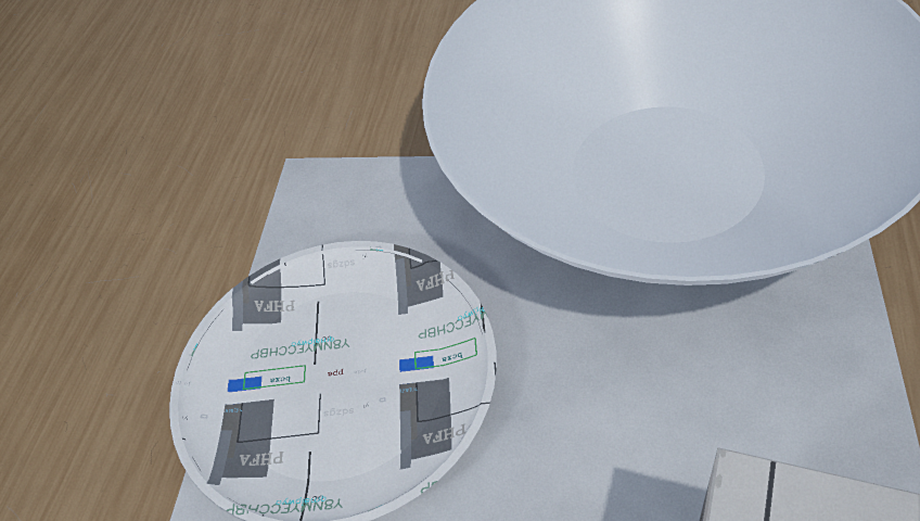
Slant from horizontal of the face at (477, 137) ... 43°
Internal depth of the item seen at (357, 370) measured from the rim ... 9 millimeters
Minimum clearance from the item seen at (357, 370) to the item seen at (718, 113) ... 38 millimeters
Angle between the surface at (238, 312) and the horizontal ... 24°
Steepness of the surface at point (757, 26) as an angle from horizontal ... 41°
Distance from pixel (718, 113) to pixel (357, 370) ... 234 millimeters
